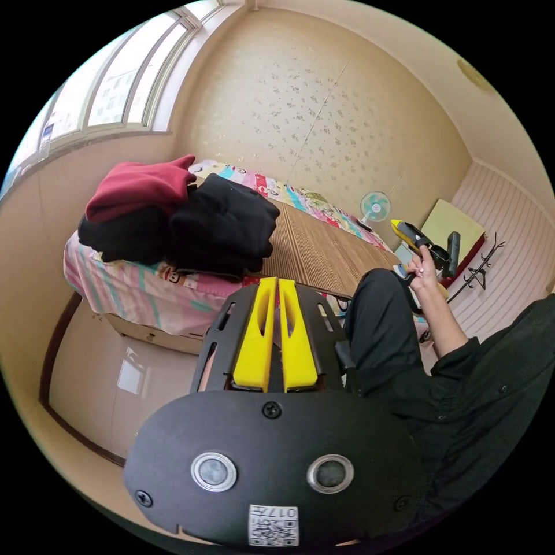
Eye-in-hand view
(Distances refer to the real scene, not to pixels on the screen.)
Kindly provide the distance between the point at (414, 304) and the point at (370, 250). -> 0.59 m
Tell me the distance between the camera and the point at (284, 169). -> 1.53 m
Along the viewing direction, how far away is the point at (370, 250)? -> 1.21 m
Check if the point at (159, 284) is closer to camera than the point at (344, 181). -> yep
